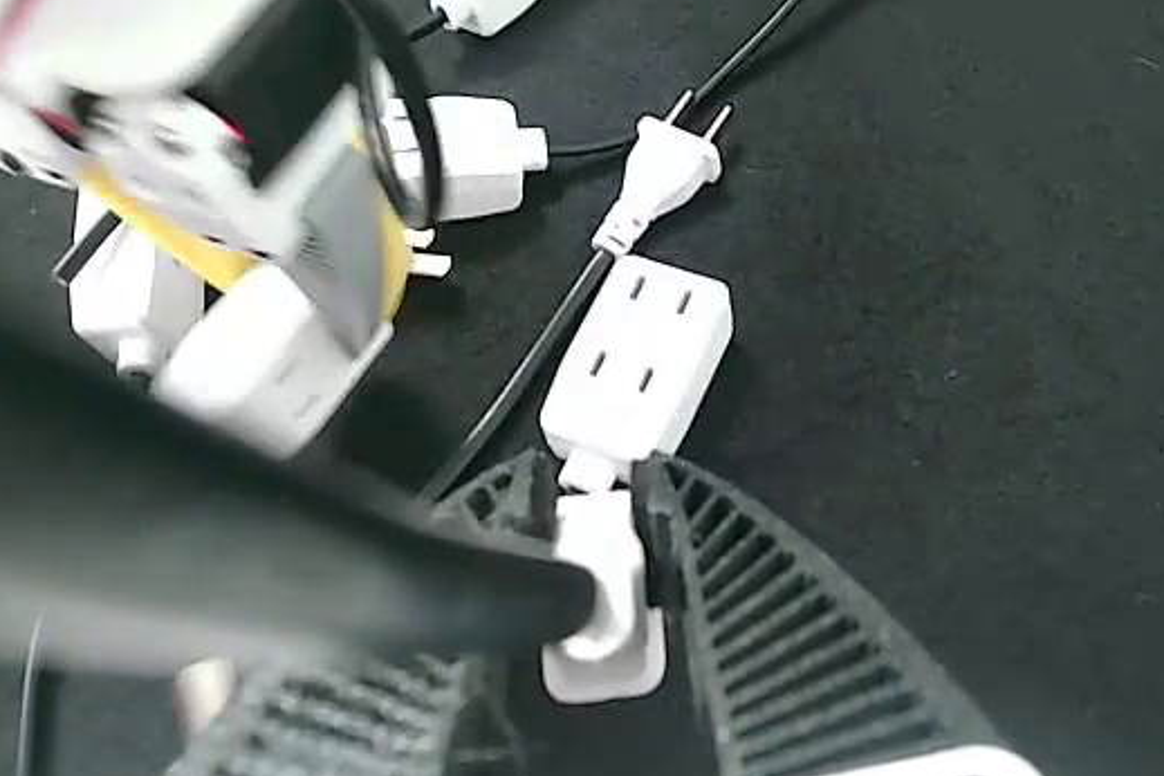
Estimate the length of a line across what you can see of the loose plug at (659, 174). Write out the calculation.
True size ≈ 2.1 cm
Edges: (626, 161), (699, 190)
Apparent size = sqrt((699 - 626)^2 + (190 - 161)^2) = 79 px
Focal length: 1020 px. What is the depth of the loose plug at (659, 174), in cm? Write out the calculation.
Depth = focal length * true size / apparent size = 1020 * 2.1 / 79 = 27.1 cm
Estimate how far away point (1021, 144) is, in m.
0.271
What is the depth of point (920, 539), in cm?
22.0
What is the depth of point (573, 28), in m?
0.310
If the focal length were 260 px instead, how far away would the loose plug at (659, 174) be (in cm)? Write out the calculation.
Depth = focal length * true size / apparent size = 260 * 2.1 / 79 = 6.9 cm
